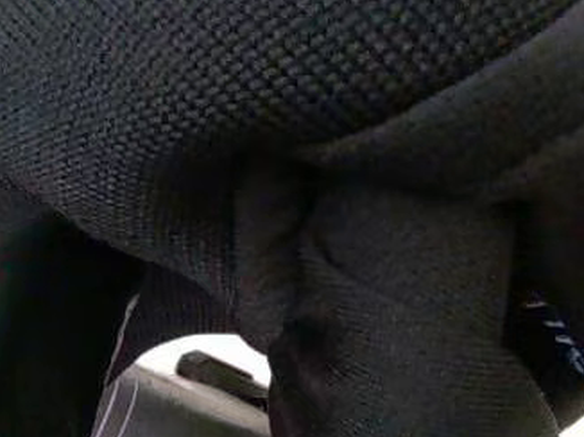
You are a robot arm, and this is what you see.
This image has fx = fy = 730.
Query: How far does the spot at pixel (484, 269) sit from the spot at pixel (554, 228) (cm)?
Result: 0.8 cm
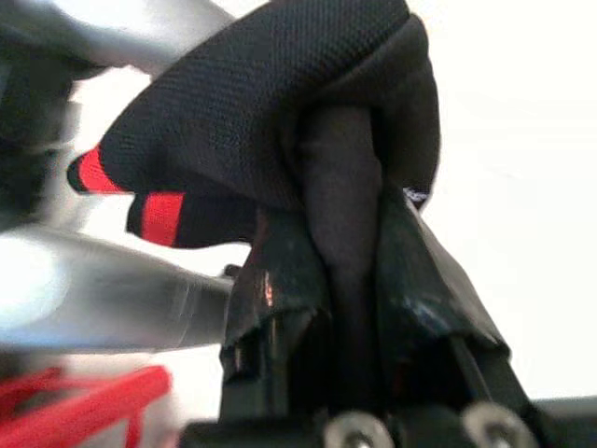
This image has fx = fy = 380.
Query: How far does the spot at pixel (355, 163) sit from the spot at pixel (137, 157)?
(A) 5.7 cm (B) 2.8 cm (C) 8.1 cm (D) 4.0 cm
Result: D
